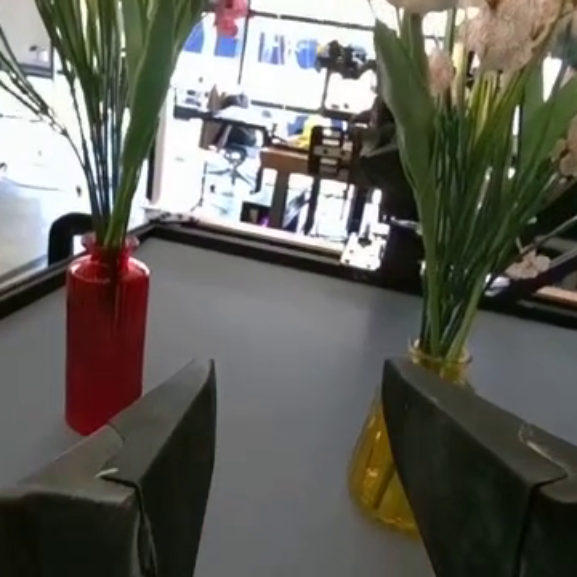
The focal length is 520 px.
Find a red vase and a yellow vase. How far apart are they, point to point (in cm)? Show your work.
Red vase: pixel (109, 278), depth ≈ 32.7 cm
Yellow vase: pixel (377, 489), depth ≈ 31.6 cm
Offset in the image plane ≈ 21.1 cm
Depth offset = 32.7 - 31.6 = 1.1 cm
Total distance = √(offset in the image plane² + depth offset²) = √(21.1² + 1.1²) = 21.1 cm
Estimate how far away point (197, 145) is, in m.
4.302
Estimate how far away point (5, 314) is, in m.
0.493
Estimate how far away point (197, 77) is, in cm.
435.1
